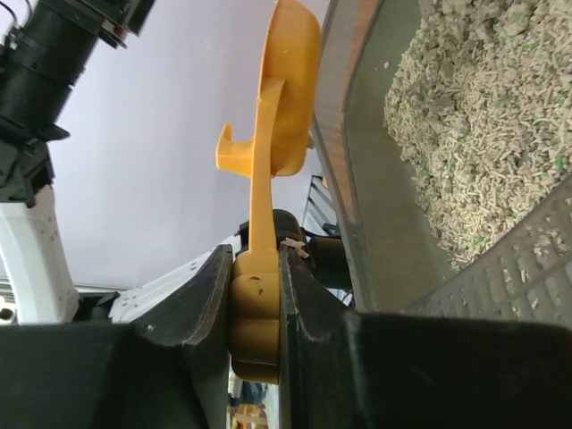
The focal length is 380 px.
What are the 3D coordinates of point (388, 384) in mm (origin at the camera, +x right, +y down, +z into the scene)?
(9, 15, 35)

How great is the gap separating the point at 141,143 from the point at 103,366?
712 millimetres

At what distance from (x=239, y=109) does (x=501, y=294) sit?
599 millimetres

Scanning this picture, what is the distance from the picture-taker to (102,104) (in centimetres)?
65.1

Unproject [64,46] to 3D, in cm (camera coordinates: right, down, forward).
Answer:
(-19.5, -14.8, 31.9)

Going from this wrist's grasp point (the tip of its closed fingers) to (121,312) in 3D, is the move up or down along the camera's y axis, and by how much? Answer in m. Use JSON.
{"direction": "down", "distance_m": 0.106}

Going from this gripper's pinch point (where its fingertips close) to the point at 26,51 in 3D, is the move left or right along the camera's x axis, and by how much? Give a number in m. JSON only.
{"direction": "left", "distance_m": 0.211}

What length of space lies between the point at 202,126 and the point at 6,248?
1.313 ft

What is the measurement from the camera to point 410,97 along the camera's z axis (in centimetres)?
38.6

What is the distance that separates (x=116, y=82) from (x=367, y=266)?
0.558 meters

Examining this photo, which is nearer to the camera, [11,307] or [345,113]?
[345,113]

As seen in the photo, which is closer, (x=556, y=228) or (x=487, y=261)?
(x=556, y=228)

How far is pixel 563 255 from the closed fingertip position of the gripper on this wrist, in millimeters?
117

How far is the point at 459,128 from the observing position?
313mm

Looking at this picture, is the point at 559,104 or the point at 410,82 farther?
the point at 410,82

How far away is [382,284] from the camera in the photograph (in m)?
0.309

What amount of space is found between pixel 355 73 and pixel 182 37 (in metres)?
0.369

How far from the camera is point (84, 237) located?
2.408 feet

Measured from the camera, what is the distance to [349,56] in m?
0.398

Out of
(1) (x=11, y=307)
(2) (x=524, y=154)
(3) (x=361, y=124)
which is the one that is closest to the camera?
(2) (x=524, y=154)

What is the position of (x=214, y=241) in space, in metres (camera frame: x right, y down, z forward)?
(-0.150, 0.056, 0.787)

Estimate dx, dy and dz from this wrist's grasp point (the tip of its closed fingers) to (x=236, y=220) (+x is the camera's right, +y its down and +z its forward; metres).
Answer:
(-0.089, -0.005, 0.628)

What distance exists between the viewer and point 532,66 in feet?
0.853

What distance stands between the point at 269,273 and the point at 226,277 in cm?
1.4

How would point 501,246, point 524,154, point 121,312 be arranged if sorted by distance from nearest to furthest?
point 501,246 → point 524,154 → point 121,312

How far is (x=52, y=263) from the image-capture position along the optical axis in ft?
1.358

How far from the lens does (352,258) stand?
320mm
